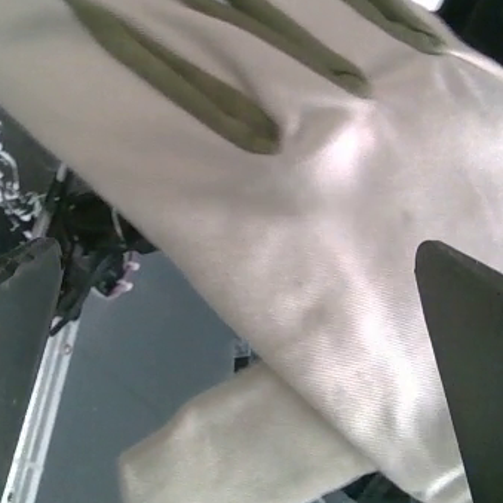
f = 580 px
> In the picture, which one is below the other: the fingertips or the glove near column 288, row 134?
the fingertips
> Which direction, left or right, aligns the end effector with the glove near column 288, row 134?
right
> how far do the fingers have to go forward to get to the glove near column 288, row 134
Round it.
2 centimeters
